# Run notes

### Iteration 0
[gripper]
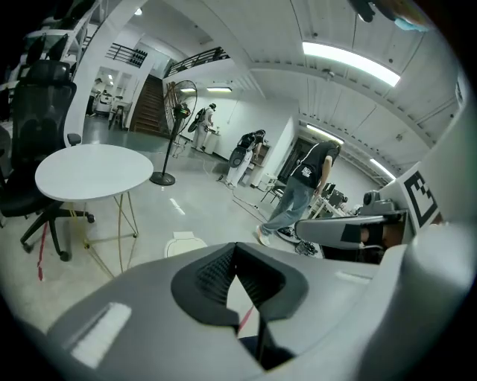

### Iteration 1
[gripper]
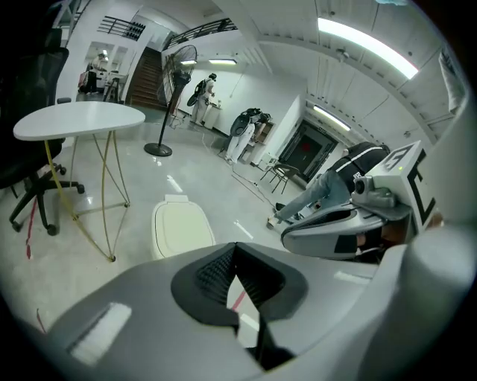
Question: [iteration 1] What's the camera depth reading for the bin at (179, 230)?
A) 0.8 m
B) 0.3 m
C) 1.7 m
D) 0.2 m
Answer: B

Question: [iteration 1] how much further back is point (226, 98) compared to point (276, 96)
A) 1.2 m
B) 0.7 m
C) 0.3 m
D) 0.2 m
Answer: B

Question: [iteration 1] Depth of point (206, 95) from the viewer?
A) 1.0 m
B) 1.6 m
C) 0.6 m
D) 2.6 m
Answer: D

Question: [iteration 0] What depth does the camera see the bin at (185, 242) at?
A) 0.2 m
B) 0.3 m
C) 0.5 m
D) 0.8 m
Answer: C

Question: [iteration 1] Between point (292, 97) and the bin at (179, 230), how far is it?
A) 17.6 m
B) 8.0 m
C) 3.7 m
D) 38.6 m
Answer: C

